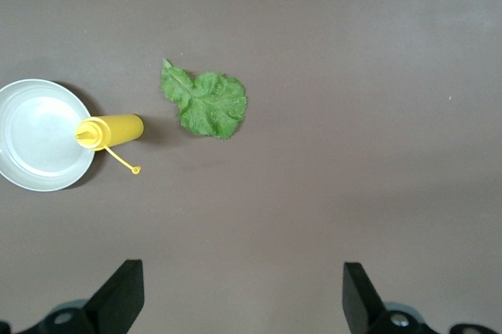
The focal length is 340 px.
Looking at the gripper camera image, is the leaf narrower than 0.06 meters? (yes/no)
No
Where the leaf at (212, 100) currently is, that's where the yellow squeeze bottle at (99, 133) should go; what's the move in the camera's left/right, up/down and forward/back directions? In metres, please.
0.132 meters to the right; 0.062 meters up; 0.134 meters forward
